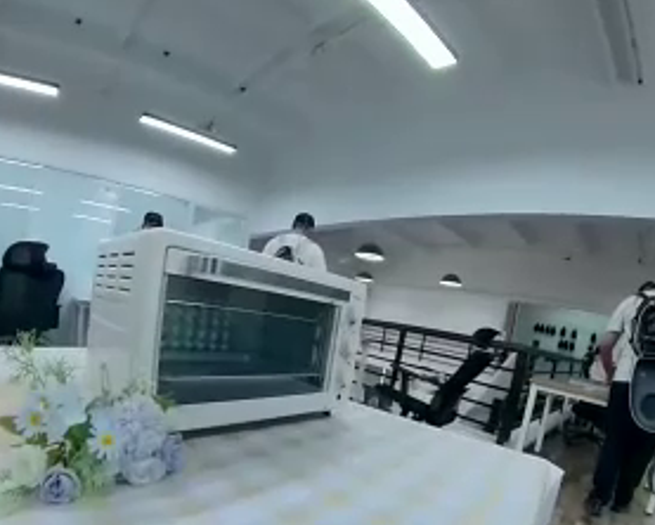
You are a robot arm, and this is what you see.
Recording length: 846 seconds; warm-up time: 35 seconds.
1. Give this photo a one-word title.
Appliance
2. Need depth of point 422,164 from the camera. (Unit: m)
Point 422,164 has a depth from the camera of 4.33 m.
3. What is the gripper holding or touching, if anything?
Nothing that can be seen
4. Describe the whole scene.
A white toaster oven with a dark glass door sits on a table with a pale cloth, beside a bunch of blue and white flowers. Behind it is a bright, open room with long ceiling lights, black railings, office chairs and a few people. One person on the right is wearing a backpack.
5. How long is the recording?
The recording is 846 seconds long.
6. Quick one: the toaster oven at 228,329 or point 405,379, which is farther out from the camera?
Comparing the toaster oven at 228,329 and point 405,379, the more distant object is point 405,379.
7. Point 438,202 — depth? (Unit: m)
Relative to the camera, point 438,202 sits at a depth of 4.08 m.
